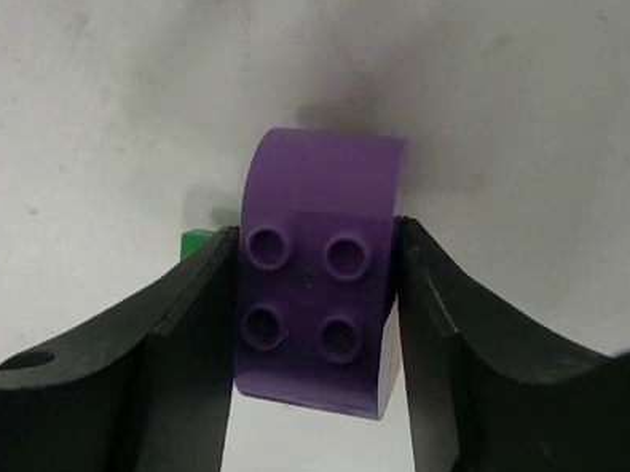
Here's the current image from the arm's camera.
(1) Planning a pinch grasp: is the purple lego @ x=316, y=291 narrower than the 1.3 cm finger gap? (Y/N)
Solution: N.
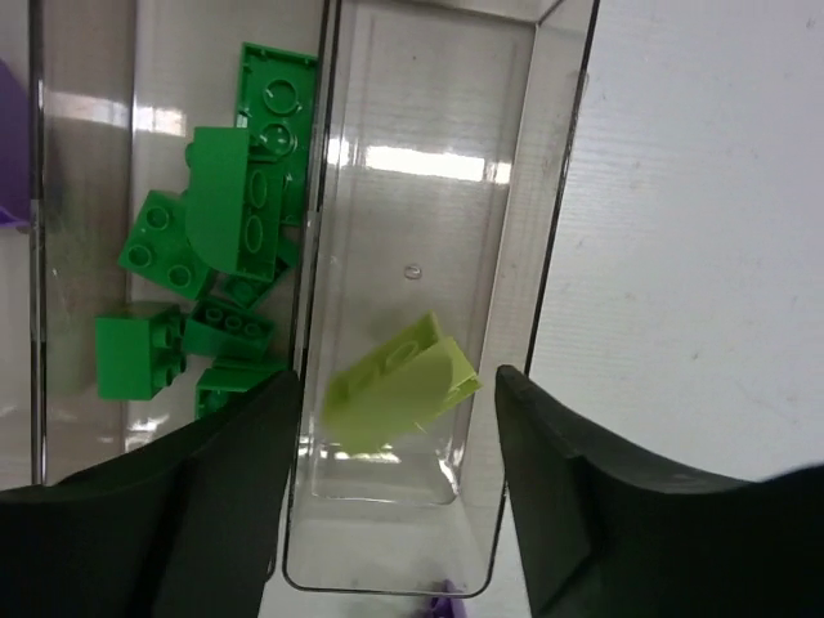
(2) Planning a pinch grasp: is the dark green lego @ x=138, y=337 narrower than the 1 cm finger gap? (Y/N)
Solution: N.
